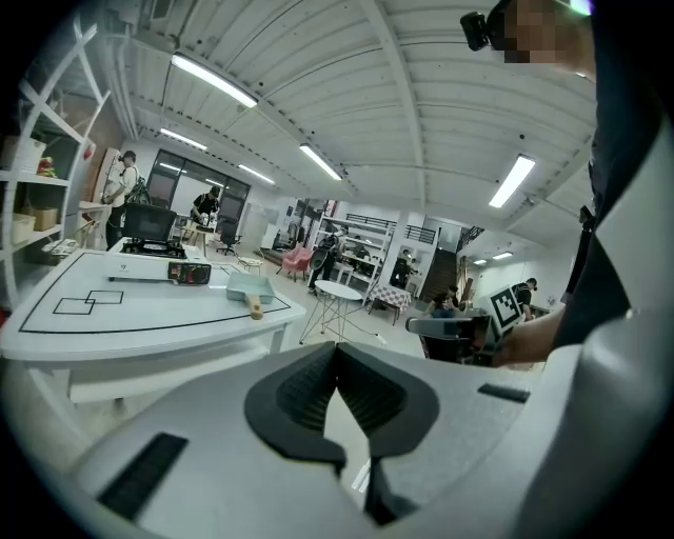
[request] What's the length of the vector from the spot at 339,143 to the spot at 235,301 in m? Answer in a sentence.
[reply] My estimate is 3.04 meters.
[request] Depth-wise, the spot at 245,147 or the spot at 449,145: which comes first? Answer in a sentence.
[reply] It's the spot at 449,145.
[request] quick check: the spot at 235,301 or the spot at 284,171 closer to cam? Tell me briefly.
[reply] the spot at 235,301
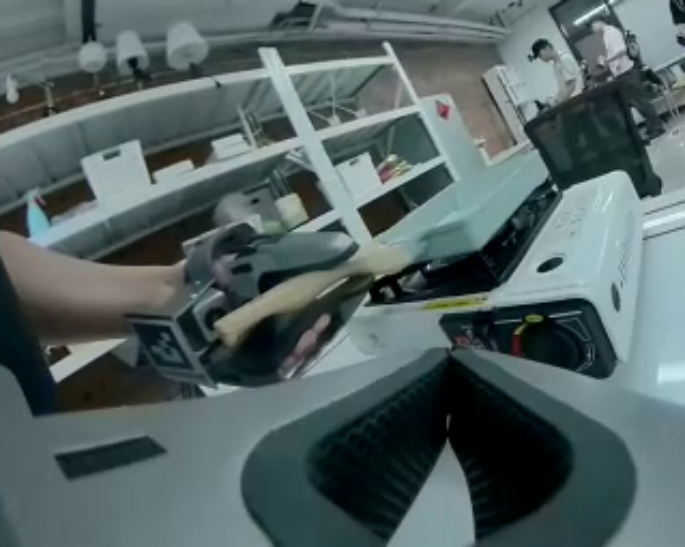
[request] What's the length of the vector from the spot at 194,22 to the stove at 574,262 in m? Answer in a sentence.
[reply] My estimate is 2.51 meters.
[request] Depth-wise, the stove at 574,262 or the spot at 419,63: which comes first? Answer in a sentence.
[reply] It's the stove at 574,262.
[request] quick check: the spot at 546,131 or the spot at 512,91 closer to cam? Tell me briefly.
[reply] the spot at 546,131
